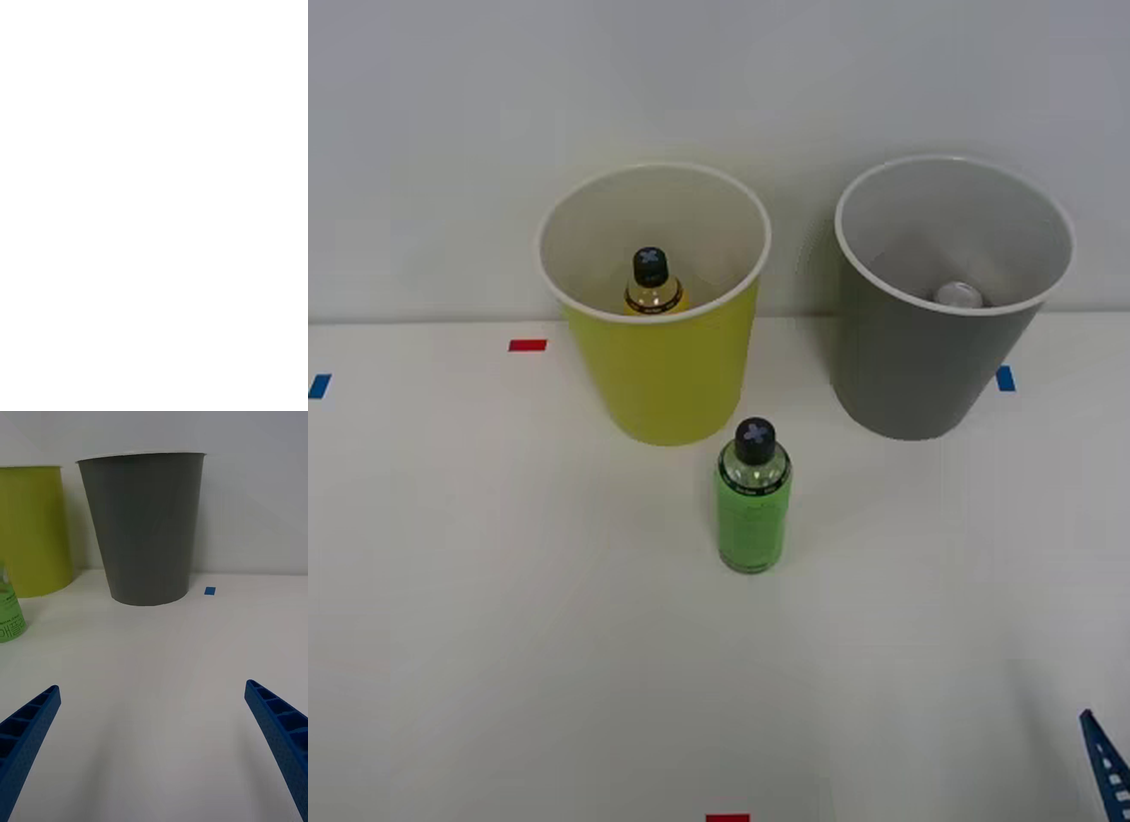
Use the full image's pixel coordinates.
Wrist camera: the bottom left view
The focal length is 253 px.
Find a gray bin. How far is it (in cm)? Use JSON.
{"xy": [144, 527], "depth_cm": 37.2}
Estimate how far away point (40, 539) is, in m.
0.464
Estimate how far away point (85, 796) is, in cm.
18.4
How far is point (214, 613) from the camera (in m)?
0.411
